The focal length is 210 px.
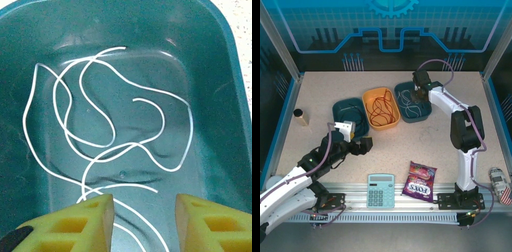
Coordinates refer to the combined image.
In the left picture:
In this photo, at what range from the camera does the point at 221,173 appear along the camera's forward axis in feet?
0.465

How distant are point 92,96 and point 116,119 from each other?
3.0cm

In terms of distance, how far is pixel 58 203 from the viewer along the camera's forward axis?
0.177 metres

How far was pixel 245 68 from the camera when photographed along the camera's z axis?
0.179 meters

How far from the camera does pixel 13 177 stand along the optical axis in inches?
6.00

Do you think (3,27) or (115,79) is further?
(115,79)

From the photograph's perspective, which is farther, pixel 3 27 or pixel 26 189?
pixel 26 189

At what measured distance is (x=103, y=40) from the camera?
0.169m

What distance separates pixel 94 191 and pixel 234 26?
197mm

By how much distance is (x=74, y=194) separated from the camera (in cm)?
17.7

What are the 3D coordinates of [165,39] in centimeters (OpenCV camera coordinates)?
(3.1, -6.9, 16.1)

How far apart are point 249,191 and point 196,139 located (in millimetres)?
67

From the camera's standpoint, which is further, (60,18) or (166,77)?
(166,77)

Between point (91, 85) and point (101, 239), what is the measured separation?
141 mm

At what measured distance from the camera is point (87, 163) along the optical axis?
0.179 metres

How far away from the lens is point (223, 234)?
0.056 m

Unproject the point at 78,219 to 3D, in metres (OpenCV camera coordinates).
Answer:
(-0.016, 0.032, 0.072)
